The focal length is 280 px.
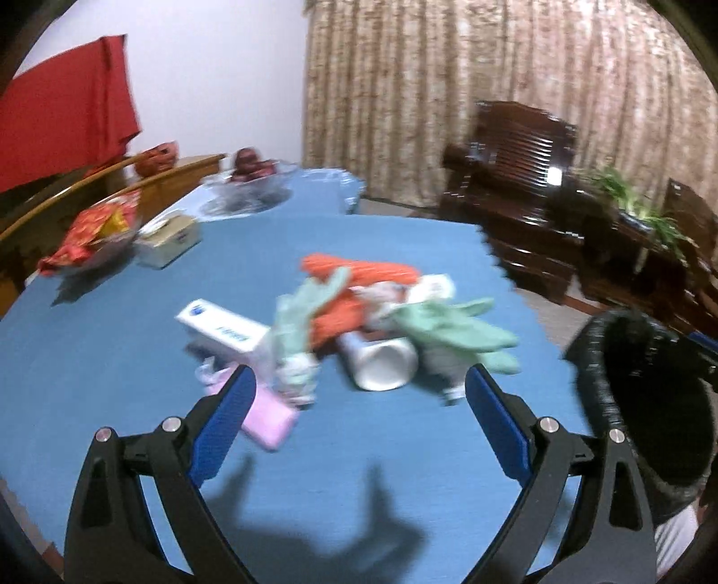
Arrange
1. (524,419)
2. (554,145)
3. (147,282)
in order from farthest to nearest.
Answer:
1. (554,145)
2. (147,282)
3. (524,419)

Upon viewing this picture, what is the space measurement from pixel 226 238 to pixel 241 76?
1854 mm

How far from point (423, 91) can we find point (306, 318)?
220.1cm

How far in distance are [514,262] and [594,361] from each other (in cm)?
114.2

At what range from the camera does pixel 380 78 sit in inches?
68.09

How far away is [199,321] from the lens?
23.0cm

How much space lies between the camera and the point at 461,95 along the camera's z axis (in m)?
1.53

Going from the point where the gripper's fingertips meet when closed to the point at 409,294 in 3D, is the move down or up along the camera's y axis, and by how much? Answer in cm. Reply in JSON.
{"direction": "up", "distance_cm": 3.5}

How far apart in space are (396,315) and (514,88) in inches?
80.74

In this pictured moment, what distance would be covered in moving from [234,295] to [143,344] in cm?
14.8

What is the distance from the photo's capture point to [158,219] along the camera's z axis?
1.298 ft

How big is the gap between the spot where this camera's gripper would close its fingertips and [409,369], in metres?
0.12

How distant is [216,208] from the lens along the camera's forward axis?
656mm

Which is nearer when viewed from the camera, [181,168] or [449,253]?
[449,253]

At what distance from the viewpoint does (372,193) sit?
2.32 metres

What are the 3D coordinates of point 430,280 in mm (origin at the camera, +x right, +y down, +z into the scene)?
(75, -16, 296)

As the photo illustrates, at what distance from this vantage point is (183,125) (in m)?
1.23

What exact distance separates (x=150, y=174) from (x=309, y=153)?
67.07 inches

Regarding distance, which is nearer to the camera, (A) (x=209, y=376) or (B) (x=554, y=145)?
(A) (x=209, y=376)

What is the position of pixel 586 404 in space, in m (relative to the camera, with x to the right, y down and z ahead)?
(0.238, 0.116, 0.201)

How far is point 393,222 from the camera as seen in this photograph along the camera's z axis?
20.71 inches

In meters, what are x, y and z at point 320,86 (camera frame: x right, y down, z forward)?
(-0.373, -1.891, 1.975)

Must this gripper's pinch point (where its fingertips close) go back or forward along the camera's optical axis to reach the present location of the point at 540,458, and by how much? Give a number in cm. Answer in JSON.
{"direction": "back", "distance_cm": 7.8}

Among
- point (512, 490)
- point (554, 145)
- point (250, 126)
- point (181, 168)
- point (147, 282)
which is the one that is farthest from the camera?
point (250, 126)

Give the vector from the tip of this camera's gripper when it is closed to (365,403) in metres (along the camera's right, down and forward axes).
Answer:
(0.004, 0.062, 0.103)

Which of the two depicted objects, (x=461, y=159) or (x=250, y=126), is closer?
(x=461, y=159)

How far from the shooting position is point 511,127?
1377 mm
